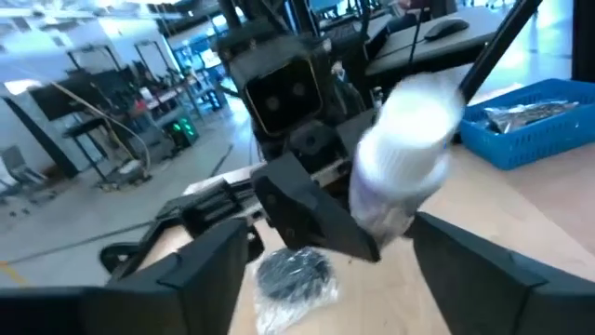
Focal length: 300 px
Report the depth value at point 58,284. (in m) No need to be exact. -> About 2.32 m
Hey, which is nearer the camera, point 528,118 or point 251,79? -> Point 251,79
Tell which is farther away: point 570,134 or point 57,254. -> Point 57,254
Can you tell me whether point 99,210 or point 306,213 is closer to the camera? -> Point 306,213
